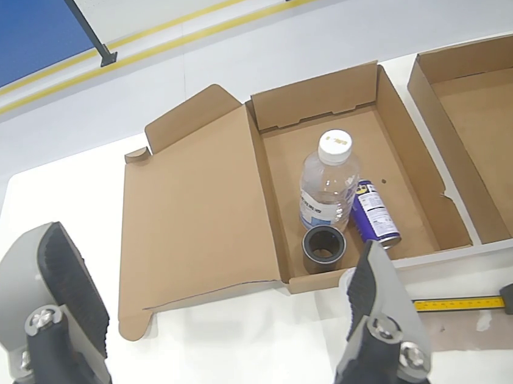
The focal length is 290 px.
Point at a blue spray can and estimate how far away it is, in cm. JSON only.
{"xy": [375, 212], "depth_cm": 37.5}
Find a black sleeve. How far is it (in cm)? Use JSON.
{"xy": [323, 251], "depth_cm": 37.6}
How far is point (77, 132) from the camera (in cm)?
204.5
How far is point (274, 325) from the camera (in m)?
0.40
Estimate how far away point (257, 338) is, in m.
0.40
